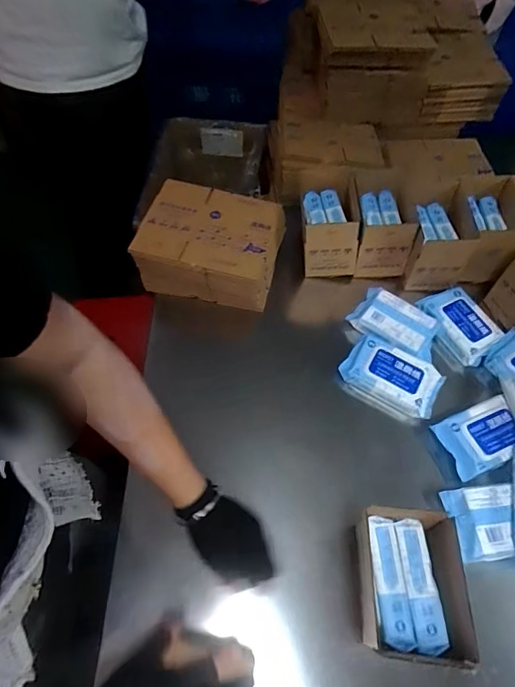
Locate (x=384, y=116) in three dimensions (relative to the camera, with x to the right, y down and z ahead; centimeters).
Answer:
(34.1, -60.9, 113.9)

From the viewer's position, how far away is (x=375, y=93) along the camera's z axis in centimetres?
105.7

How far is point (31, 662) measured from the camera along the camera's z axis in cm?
47.1

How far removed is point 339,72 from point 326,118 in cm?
14.5

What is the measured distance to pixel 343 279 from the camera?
0.94 metres

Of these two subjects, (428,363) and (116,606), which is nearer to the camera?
(116,606)

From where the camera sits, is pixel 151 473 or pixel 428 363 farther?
pixel 428 363

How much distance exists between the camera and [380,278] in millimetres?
944

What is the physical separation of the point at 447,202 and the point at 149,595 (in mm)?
908

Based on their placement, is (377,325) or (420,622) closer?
(420,622)

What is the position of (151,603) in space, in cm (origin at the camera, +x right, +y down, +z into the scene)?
(-15.0, 37.0, 60.3)

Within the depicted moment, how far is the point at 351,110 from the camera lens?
111.5 cm

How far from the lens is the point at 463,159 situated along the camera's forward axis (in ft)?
3.65

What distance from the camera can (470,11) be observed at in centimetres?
123.0

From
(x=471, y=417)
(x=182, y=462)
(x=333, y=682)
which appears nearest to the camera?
(x=182, y=462)

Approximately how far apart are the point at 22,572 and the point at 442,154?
1259 millimetres

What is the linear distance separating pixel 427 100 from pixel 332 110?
9.51 inches

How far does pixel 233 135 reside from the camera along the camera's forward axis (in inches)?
58.78

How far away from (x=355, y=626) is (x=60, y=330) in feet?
1.94

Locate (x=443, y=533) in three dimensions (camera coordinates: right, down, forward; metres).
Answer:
(0.244, 0.250, 0.558)

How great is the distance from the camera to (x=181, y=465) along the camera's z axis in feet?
1.53

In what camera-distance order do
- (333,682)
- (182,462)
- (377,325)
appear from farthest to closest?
(377,325) > (333,682) > (182,462)

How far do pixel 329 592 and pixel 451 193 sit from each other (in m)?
0.79
